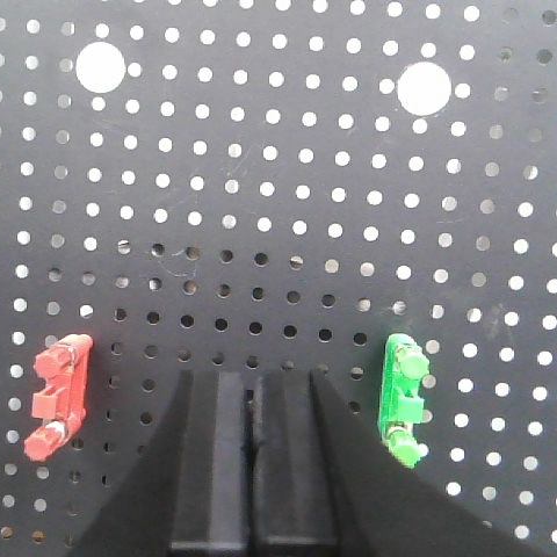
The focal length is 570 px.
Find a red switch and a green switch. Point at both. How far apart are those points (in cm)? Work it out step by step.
Red switch: at (60, 364), depth ≈ 24.7 cm
Green switch: at (406, 364), depth ≈ 22.7 cm
Difference in the image plane ≈ 14.2 cm
Depth difference = 24.7 - 22.7 = 2.0 cm
Straight-line distance = sqrt(difference in the image plane^2 + depth difference^2) = sqrt(14.2^2 + 2.0^2) = 14.3 cm
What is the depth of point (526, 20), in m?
0.253
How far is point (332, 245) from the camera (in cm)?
26.3
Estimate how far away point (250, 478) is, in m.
0.085
